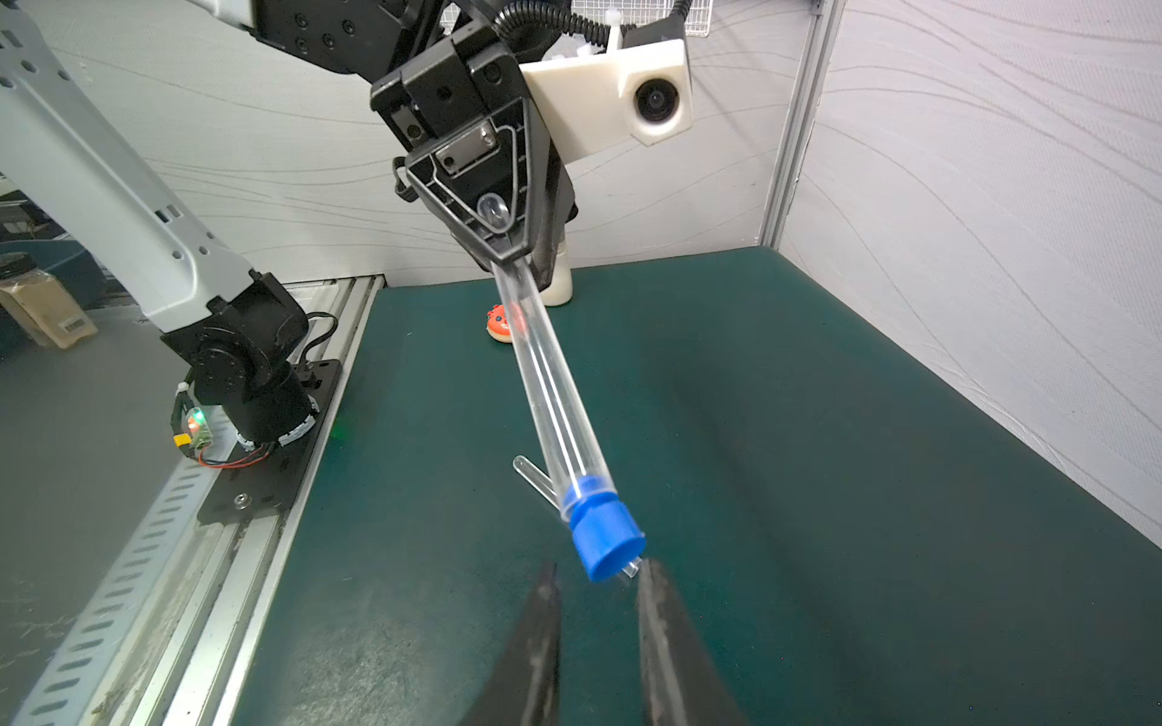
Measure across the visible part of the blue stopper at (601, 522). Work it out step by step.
Real size ≈ 1.5 cm
Endpoints: (573, 541), (626, 508)
Apparent size = √((626 − 573)² + (541 − 508)²) = 62 px
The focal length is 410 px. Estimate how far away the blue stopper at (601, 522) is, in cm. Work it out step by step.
Depth = focal length × real size ÷ apparent size = 410 × 1.5 ÷ 62 = 9.9 cm
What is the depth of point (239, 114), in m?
0.552
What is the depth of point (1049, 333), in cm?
42.1
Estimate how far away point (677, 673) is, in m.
0.063
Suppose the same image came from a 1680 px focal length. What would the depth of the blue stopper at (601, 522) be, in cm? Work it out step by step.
Depth = focal length × real size ÷ apparent size = 1680 × 1.5 ÷ 62 = 40.6 cm
